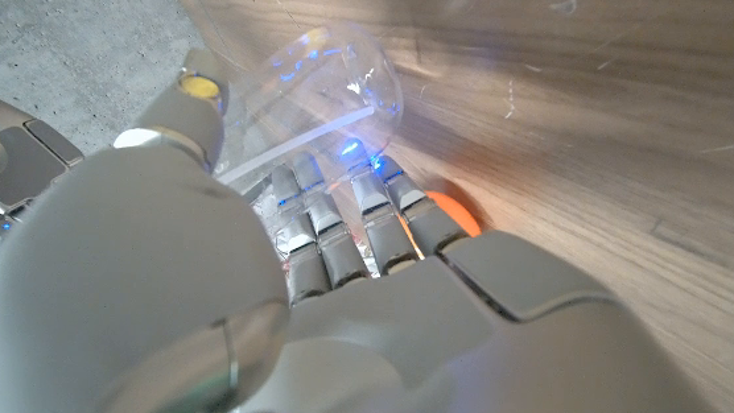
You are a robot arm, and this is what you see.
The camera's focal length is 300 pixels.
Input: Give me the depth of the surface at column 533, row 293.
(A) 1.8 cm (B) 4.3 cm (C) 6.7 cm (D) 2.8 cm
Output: C
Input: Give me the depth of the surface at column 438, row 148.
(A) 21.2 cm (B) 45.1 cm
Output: A
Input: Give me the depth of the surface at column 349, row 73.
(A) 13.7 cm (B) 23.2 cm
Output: A
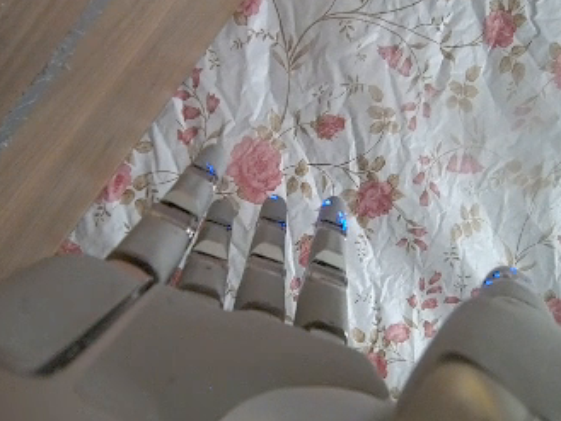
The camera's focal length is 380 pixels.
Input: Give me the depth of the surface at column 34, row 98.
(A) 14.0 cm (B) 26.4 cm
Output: B
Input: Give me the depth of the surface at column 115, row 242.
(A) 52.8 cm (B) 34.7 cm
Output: A
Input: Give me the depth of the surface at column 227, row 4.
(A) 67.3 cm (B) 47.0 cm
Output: B
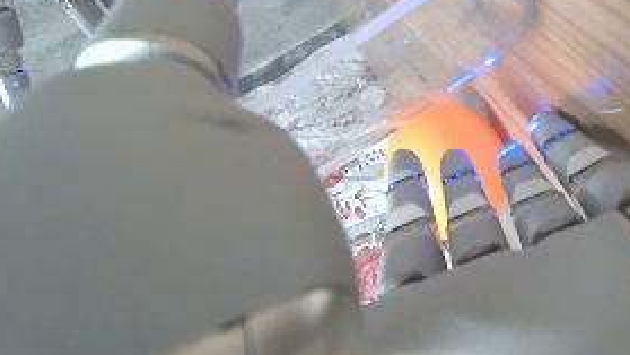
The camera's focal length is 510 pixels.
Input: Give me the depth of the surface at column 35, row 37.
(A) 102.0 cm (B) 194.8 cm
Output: A
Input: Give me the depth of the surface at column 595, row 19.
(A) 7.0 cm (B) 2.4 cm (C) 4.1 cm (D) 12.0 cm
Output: D
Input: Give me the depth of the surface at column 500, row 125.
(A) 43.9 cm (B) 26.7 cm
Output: B
